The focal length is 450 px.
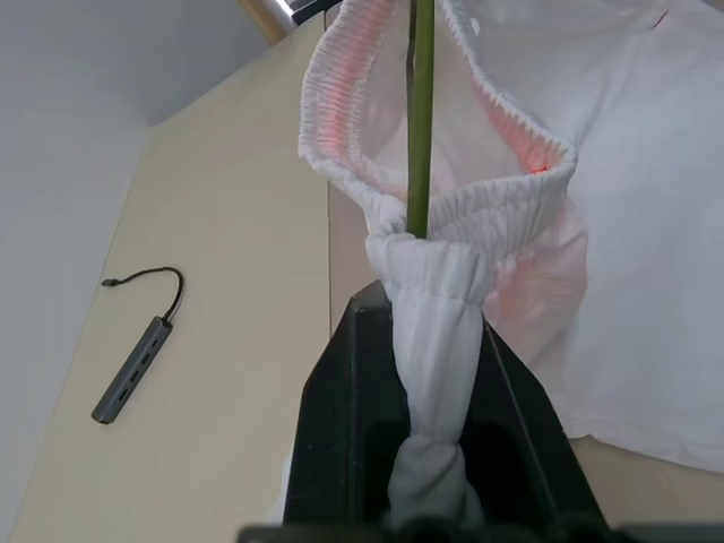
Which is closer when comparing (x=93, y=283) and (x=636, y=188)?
(x=636, y=188)

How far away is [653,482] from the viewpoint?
0.625 feet

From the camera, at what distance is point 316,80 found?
0.134 metres

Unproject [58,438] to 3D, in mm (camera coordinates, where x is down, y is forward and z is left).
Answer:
(181, 480, 330)

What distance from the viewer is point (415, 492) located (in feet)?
0.189

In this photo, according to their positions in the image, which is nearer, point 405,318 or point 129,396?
point 405,318

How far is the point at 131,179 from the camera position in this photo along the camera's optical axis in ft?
2.325

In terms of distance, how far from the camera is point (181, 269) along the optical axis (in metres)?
0.511

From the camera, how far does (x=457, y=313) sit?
0.200 feet

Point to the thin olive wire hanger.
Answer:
(420, 112)

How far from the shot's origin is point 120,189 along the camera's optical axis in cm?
67.9

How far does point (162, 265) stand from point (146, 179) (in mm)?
237

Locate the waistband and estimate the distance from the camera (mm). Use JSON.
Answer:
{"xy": [436, 283], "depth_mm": 62}

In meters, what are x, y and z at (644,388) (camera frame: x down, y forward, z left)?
(0.054, 0.206, -0.133)

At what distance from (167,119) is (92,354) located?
1.578ft

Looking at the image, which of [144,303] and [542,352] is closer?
[542,352]

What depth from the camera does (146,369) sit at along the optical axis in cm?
45.4

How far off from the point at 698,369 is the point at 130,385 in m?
0.463

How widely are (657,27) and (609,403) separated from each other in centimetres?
28.1
